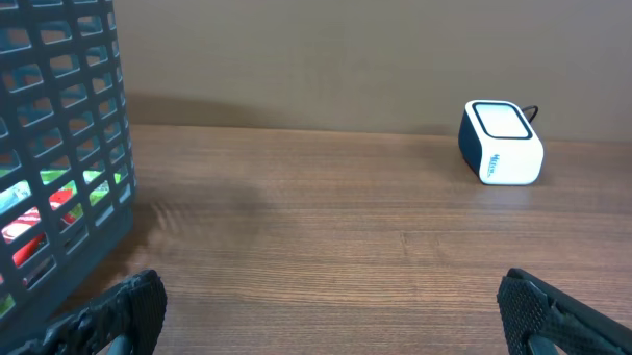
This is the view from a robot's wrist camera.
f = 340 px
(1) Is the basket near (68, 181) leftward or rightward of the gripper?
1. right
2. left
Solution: 2. left
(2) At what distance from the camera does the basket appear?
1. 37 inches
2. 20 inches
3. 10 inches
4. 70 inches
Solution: 3. 10 inches
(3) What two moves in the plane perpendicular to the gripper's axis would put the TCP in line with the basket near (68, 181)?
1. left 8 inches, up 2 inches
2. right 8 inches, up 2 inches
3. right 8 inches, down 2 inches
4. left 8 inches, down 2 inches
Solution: 4. left 8 inches, down 2 inches
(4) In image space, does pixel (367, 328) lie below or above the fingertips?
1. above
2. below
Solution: 2. below
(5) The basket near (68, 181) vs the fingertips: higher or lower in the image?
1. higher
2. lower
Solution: 1. higher
